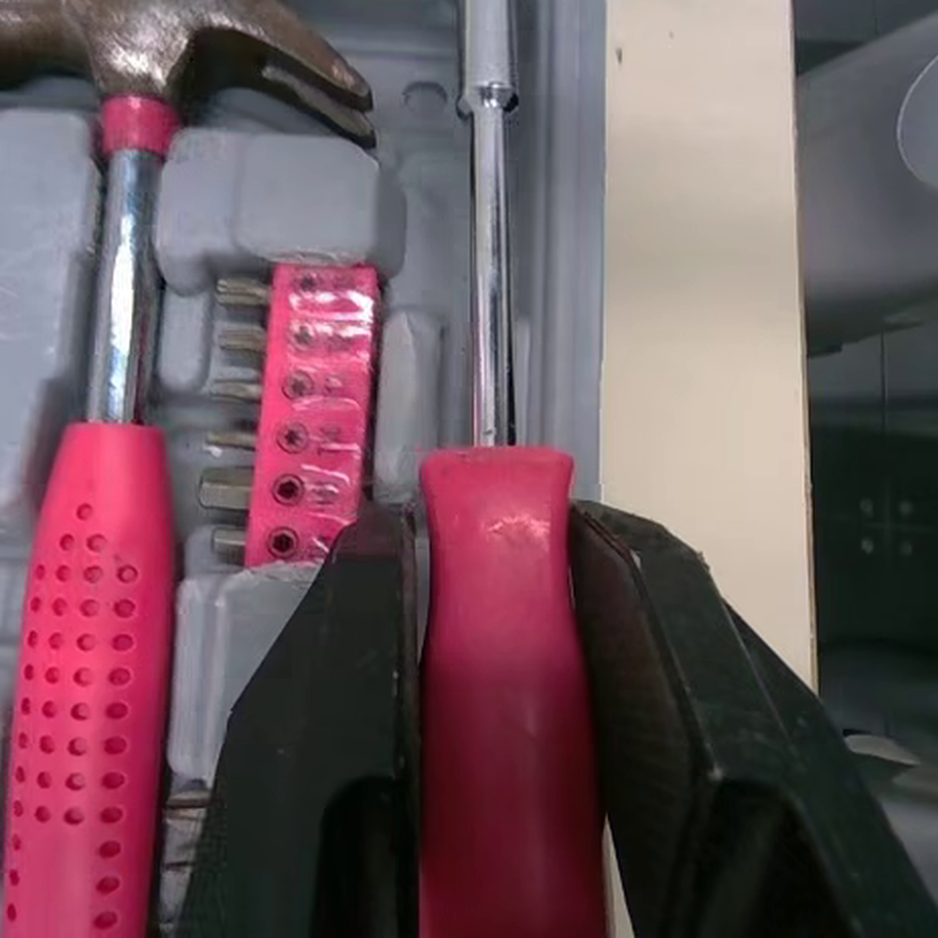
What's the camera depth reading for the red-handled driver at (497, 675)? Roughly is fine. Spell it out.
Eight centimetres.
What is the longest dimension of the bit rack at (302, 414)? Roughly is fine. Spell it out.
Five centimetres.
Is the bit rack at (302, 414)'s width under 3 centimetres?
Yes.
how far is it the hammer at (108, 475) to the bit rack at (302, 414)
Roughly is fine. Spell it out.
Three centimetres.
